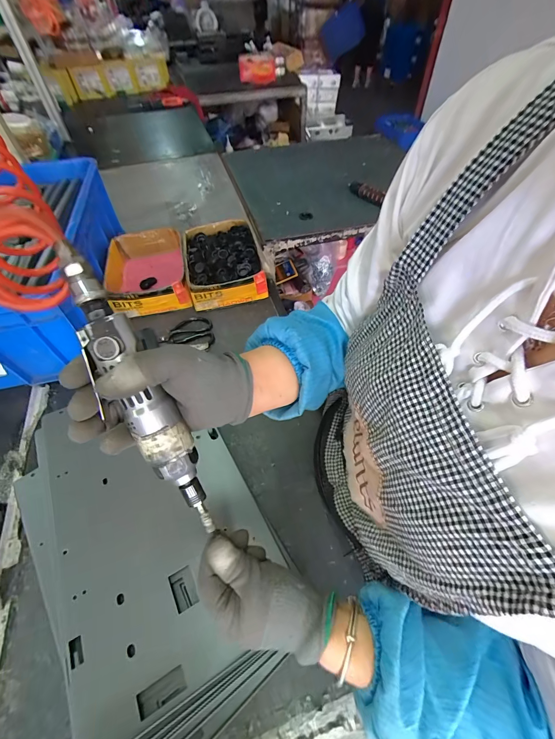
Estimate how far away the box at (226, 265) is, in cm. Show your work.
Endpoints: (215, 222), (231, 305)
Real size ≈ 21.5 cm
Size in the image = √((231 − 215)² + (305 − 222)²) = 85 px
Focal length ≈ 310 px
Depth = focal length × real size / size in the image = 310 × 21.5 / 85 = 78.4 cm
